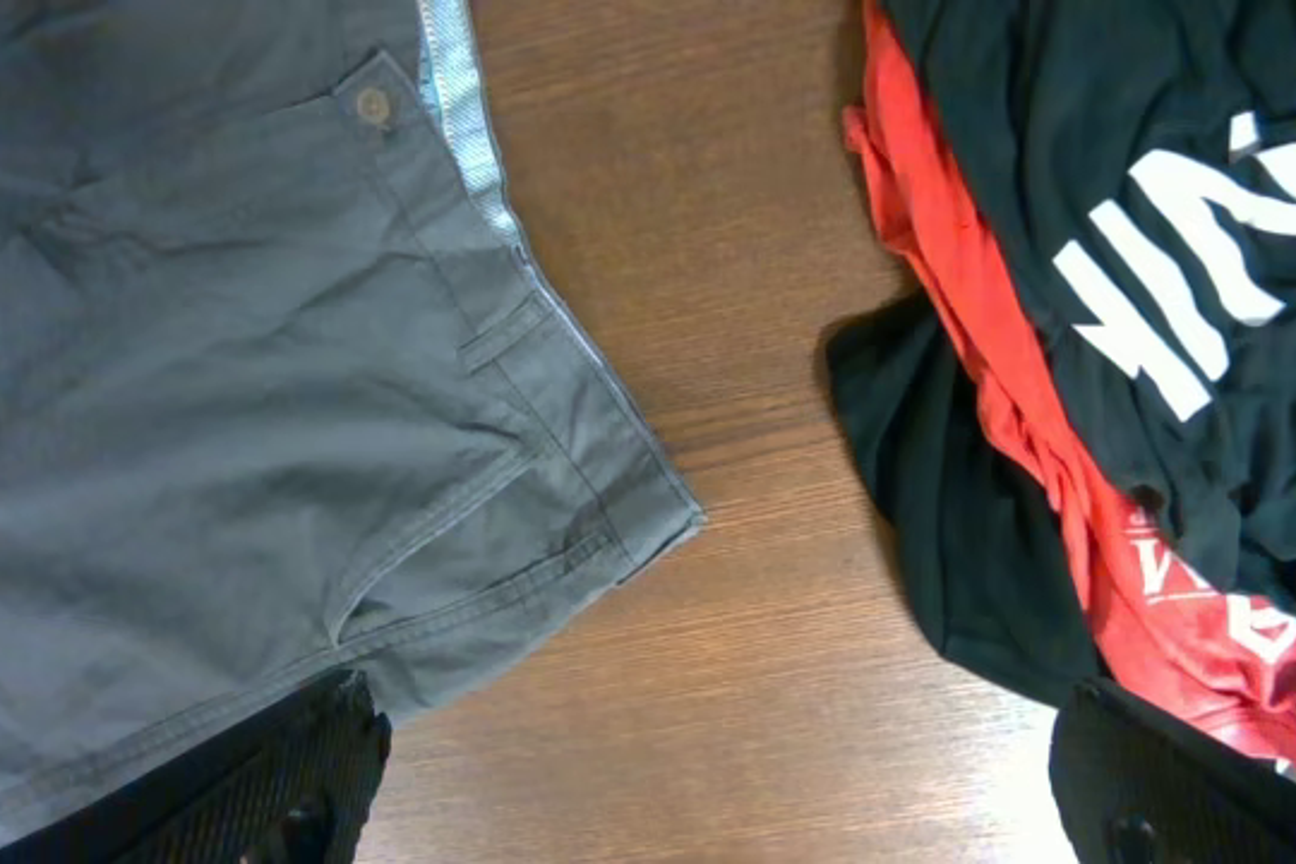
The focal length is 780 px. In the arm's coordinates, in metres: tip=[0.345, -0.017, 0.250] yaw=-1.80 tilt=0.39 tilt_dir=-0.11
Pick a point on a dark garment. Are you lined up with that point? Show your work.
Dark garment: pixel (958, 500)
Where the gripper would land: (744, 482)
Error right in the picture ≈ 0.090 m
Error up in the picture ≈ -0.005 m
Picture right, in the arm's axes = (cos(yaw), sin(yaw)) = (cos(-1.80), sin(-1.80)) = (-0.227, -0.974)
Picture up, in the arm's axes = (-sin(yaw), cos(yaw)) = (0.974, -0.227)
Move = error right * picture right + error up * picture up = 0.090 * (-0.227, -0.974) + (-0.005) * (0.974, -0.227) = (-0.025, -0.087) m
Target = tip + move = (0.345, -0.017) + (-0.025, -0.087) = (0.320, -0.104) m
Length of the move = sqrt((-0.025)^2 + (-0.087)^2) = 0.091 m
Lined up (within 0.02 m)? 0.091 >= 0.02, so no
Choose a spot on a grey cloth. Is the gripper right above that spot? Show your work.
Grey cloth: pixel (315, 469)
Where the gripper would land: (744, 482)
Error right in the picture ≈ -0.199 m
Error up in the picture ≈ 0.004 m
Picture right, in the arm's axes = (cos(yaw), sin(yaw)) = (cos(-1.80), sin(-1.80)) = (-0.227, -0.974)
Picture up, in the arm's axes = (-sin(yaw), cos(yaw)) = (0.974, -0.227)
Move = error right * picture right + error up * picture up = -0.199 * (-0.227, -0.974) + 0.004 * (0.974, -0.227) = (0.049, 0.193) m
Target = tip + move = (0.345, -0.017) + (0.049, 0.193) = (0.394, 0.176) m
Length of the move = sqrt(0.049^2 + 0.193^2) = 0.199 m
Lined up (within 0.02 m)? 0.199 >= 0.02, so no
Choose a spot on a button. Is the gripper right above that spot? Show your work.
Button: pixel (373, 106)
Where the gripper would land: (744, 482)
Error right in the picture ≈ -0.171 m
Error up in the picture ≈ 0.170 m
Picture right, in the arm's axes = (cos(yaw), sin(yaw)) = (cos(-1.80), sin(-1.80)) = (-0.227, -0.974)
Picture up, in the arm's axes = (-sin(yaw), cos(yaw)) = (0.974, -0.227)
Move = error right * picture right + error up * picture up = -0.171 * (-0.227, -0.974) + 0.170 * (0.974, -0.227) = (0.204, 0.128) m
Target = tip + move = (0.345, -0.017) + (0.204, 0.128) = (0.549, 0.111) m
Length of the move = sqrt(0.204^2 + 0.128^2) = 0.241 m
Lined up (within 0.02 m)? 0.241 >= 0.02, so no
